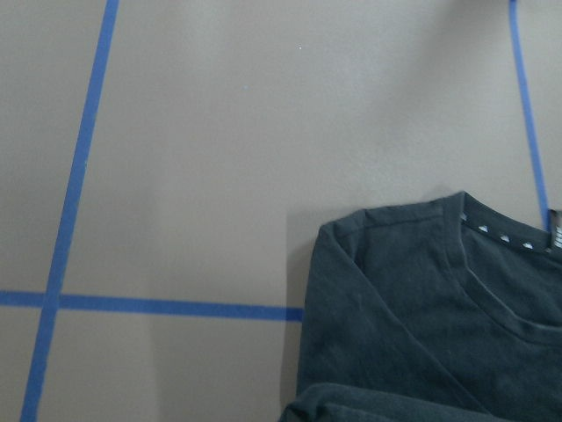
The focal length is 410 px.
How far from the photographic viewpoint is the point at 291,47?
0.37m

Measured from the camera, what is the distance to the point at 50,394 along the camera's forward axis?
260 millimetres

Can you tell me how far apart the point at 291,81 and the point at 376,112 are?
80 mm

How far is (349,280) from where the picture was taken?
12.18 inches

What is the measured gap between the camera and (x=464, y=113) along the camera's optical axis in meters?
0.39

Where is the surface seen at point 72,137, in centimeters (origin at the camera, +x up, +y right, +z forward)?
(5.7, -15.8, 30.9)

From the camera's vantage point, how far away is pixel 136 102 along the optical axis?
0.33 meters

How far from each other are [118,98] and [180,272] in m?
0.15

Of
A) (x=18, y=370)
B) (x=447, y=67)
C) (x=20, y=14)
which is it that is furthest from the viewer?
(x=447, y=67)

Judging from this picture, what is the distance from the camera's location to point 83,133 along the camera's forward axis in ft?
1.02

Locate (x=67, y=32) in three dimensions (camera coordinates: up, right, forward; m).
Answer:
(0.148, -0.175, 0.333)

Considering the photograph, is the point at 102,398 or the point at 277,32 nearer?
the point at 102,398

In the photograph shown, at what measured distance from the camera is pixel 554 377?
0.32m

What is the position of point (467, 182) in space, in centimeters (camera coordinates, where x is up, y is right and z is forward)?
(2.8, 16.6, 36.5)

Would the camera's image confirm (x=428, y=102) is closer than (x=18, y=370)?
No

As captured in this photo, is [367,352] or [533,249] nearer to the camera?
[367,352]

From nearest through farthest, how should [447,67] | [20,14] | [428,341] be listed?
[428,341] < [20,14] < [447,67]

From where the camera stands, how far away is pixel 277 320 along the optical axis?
0.30m

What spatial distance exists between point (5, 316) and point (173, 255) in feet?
0.37

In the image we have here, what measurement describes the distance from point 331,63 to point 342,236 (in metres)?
0.16

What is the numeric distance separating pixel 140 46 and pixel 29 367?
0.26m

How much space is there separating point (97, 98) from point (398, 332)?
29.6 cm

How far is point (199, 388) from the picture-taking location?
0.28 metres
